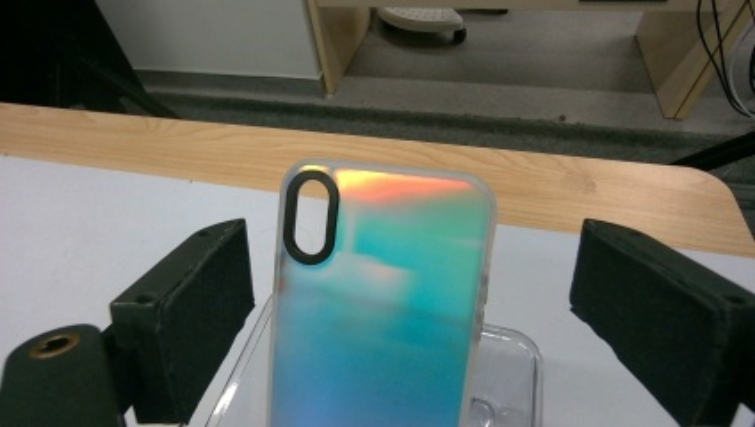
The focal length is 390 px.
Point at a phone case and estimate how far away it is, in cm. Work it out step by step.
Pixel: (378, 298)
Edge pixels: (275, 291), (481, 308)
Apparent size = sqrt((481 - 275)**2 + (308 - 291)**2) = 207 px
Actual size ~ 7.1 cm
Depth = focal length * actual size / apparent size = 390 * 7.1 / 207 = 13.4 cm
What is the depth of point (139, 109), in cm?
142.0
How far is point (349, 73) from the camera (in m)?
1.578
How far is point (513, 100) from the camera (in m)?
1.372
